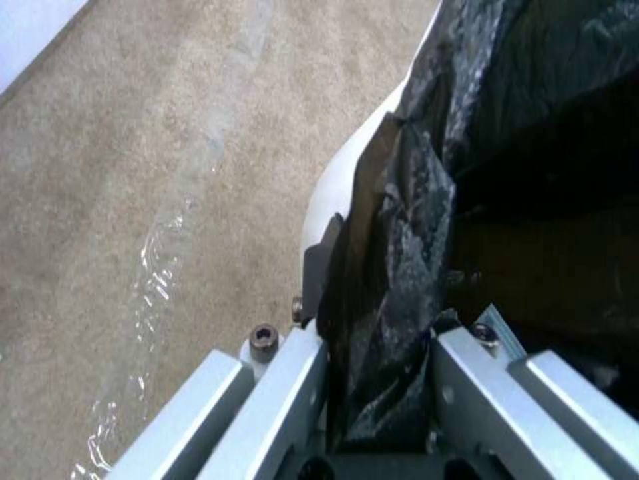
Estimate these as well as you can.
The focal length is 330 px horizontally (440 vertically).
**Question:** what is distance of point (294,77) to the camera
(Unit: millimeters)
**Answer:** Point (294,77) sits about 622 millimeters away.

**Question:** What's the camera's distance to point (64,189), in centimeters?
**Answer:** I'd say 37.8 centimeters.

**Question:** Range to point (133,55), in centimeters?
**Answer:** About 49.3 centimeters.

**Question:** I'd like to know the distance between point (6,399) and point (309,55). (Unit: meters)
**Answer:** I get 0.602 meters.

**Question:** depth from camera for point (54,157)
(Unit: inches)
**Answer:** Estimated at 15.3 inches.

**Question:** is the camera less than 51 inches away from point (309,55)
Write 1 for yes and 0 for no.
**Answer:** 1

